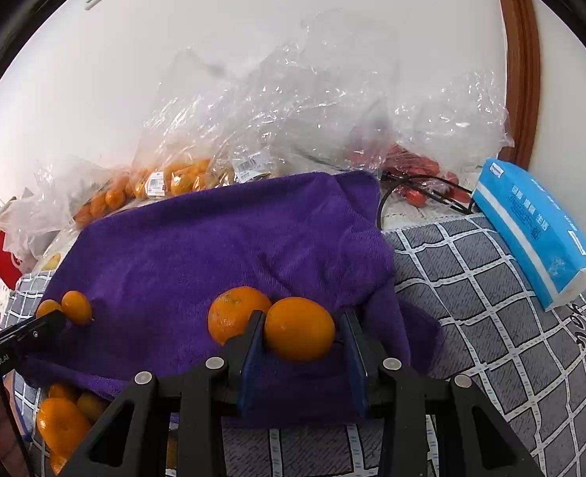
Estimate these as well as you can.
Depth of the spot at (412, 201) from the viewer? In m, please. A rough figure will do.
The camera is 0.24 metres from the spot at (412, 201).

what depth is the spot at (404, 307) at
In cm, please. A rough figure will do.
I'd say 14 centimetres.

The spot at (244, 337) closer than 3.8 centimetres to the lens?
no

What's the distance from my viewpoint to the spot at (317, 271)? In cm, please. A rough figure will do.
I'd estimate 18 centimetres.

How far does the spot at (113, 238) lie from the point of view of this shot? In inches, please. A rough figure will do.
Around 9 inches.

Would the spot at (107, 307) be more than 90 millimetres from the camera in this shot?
yes

